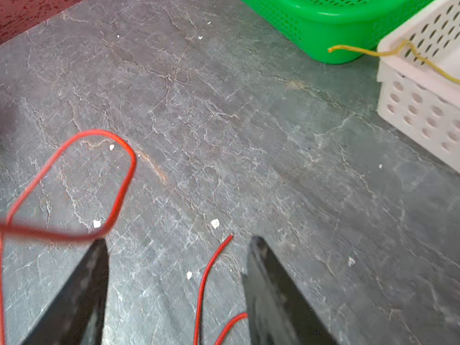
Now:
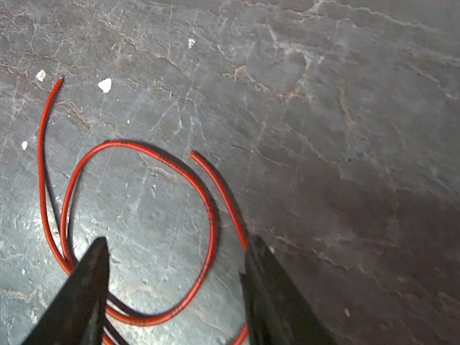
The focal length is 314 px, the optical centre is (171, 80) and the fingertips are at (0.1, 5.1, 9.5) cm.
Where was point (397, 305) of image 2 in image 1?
out of view
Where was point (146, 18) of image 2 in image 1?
[313, 219]
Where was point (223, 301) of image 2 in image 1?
out of view
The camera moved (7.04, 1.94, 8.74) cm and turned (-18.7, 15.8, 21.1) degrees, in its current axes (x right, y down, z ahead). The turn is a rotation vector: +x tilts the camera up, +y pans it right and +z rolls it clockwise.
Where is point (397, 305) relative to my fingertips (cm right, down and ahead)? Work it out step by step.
In image 1: out of view, so can't triangulate
Depth ≈ 13.8 cm
Right of the camera ≈ 10.0 cm
Down from the camera ≈ 9.2 cm
From the fingertips = (right, down, depth) - fingertips = (10.0, 9.2, 13.8) - (0.1, 5.1, 9.5) = (9.9, 4.1, 4.3) cm
If I closed now, would that point be between the fingertips? no
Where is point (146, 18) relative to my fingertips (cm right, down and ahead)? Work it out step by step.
In image 1: (313, 219)
Lens distortion: small
Without the rotation = (313, 219) rotated by (18.7, -15.8, -21.1) degrees = (231, 67)
Disparity in x = 231 - 146 = 85 px
Pixels from centre = 231 - 171 = 60 px
Depth = (focal length × move right - pixels from centre × move ahead) / disparity = (314 × 7.04 - 60 × 8.74) / 85 = (2210.56 - 524.4) / 85 = 1686.16 / 85 = 19.8 cm
Right of the camera ≈ -1.6 cm
Down from the camera ≈ -3.7 cm
From the fingertips = (right, down, depth) - fingertips = (-1.6, -3.7, 19.8) - (0.1, 5.1, 9.5) = (-1.7, -8.8, 10.3) cm
If I closed now, would that point be between the fingertips? no
